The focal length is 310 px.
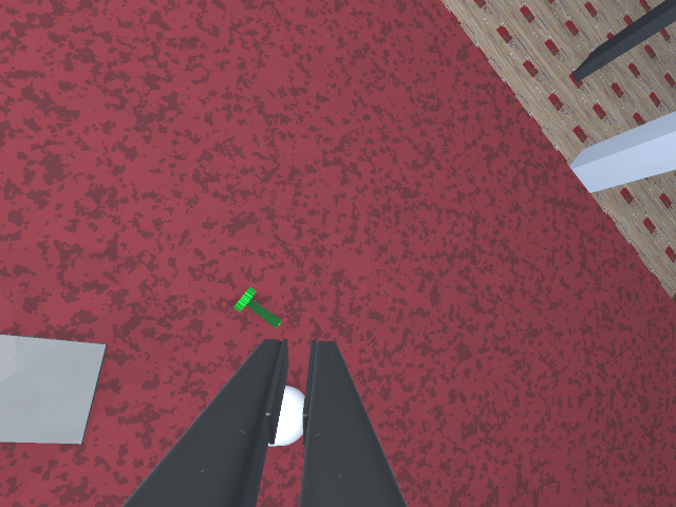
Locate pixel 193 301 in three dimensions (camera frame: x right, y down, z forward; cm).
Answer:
(-16.2, 5.4, 35.0)

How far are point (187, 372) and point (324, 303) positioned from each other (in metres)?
0.170

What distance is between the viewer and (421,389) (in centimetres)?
41.4

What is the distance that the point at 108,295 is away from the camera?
329 mm

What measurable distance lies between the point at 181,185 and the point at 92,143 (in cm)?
9.8

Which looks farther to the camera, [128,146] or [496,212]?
[496,212]

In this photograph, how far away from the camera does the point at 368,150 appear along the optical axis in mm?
428

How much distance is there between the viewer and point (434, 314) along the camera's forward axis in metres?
0.430

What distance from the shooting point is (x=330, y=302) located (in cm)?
39.2

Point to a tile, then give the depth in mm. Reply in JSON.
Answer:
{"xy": [47, 388], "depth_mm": 304}

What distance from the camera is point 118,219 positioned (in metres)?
0.339

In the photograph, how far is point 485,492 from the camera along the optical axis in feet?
1.388

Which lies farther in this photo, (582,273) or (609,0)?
(609,0)

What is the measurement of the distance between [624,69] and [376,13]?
1.914 meters

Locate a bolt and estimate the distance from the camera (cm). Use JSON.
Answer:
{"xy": [257, 307], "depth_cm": 35.0}

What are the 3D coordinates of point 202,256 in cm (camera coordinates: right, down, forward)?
(-15.5, 0.3, 35.7)

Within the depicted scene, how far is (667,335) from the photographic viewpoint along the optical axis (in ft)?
1.798

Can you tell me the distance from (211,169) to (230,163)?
0.023 meters
